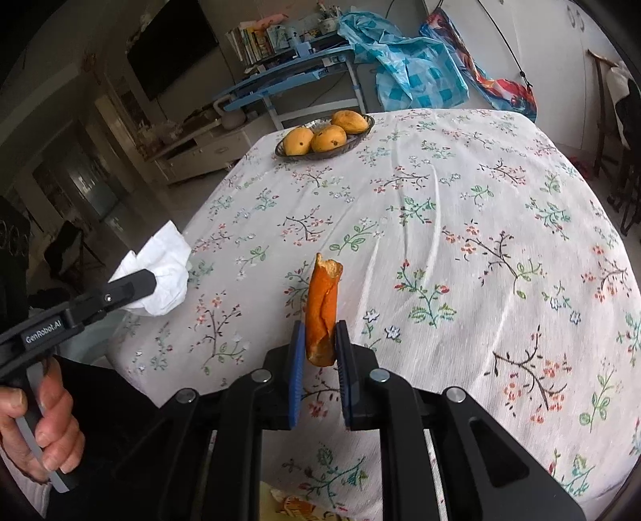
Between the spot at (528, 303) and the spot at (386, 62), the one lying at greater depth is the spot at (386, 62).
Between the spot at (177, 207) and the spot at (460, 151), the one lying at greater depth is the spot at (177, 207).
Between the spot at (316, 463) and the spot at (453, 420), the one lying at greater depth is the spot at (316, 463).
